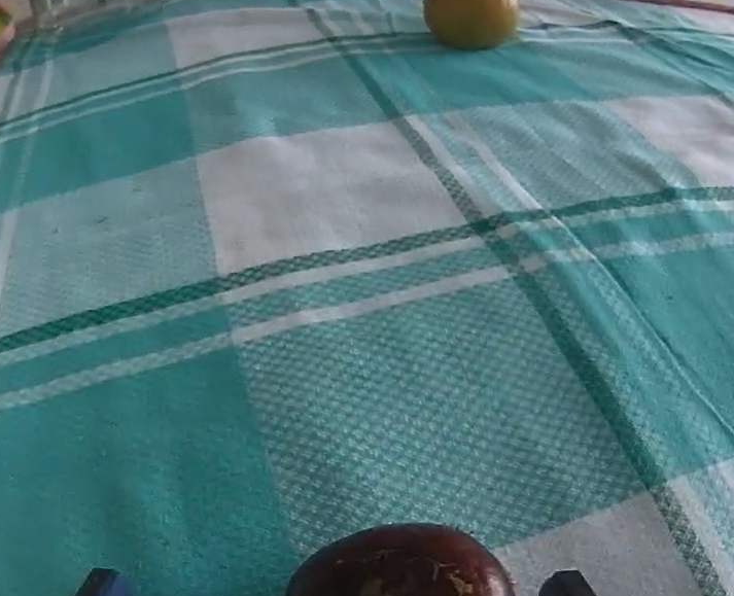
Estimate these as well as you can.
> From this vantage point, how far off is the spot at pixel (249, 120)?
0.252m.
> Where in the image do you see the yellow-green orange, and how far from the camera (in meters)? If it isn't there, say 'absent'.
(472, 2), 0.288m
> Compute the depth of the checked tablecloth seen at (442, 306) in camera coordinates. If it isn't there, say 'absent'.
0.170m.
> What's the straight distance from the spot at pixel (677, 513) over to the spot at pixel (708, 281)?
0.087m.
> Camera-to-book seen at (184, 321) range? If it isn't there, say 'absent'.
absent
